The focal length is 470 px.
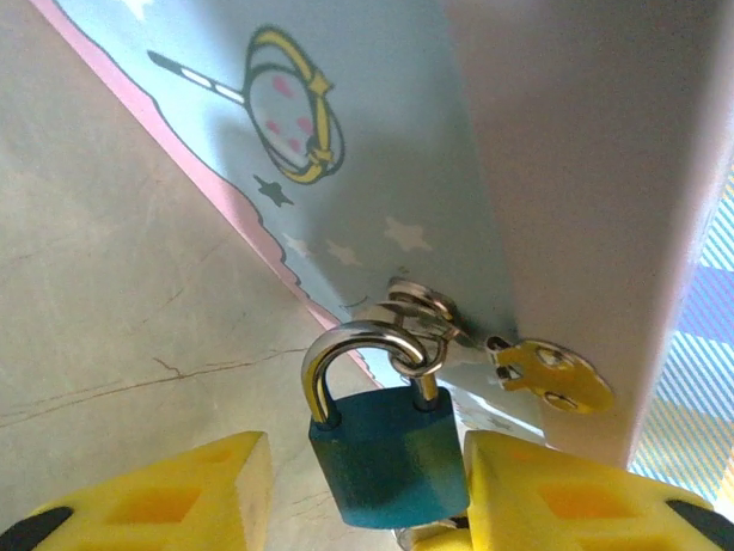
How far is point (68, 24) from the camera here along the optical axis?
61 millimetres

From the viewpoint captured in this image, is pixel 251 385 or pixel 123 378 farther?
pixel 251 385

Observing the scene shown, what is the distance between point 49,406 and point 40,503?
0.055 feet

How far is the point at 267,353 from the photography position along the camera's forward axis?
109 mm

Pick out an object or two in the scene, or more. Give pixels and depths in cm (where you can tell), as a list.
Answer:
- tiny blue padlock [387, 460]: 8.0 cm
- brass hasp plate [548, 374]: 7.1 cm
- light-blue cartoon tin [381, 144]

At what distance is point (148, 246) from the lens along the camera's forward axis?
0.261ft

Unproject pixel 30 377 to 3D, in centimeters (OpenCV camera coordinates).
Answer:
(-5.0, 1.5, 6.9)

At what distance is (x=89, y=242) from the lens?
0.07m

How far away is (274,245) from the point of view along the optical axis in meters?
0.09

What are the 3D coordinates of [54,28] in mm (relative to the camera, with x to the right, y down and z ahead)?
(-42, -33, 61)

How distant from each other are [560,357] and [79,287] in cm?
7.2

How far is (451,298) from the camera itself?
69mm

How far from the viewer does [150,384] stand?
0.09m

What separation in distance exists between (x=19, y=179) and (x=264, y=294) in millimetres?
52

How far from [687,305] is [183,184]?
0.67 meters

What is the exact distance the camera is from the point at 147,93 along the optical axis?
0.07m

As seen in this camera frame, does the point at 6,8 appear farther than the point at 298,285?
No

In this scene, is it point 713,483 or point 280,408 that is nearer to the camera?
point 280,408
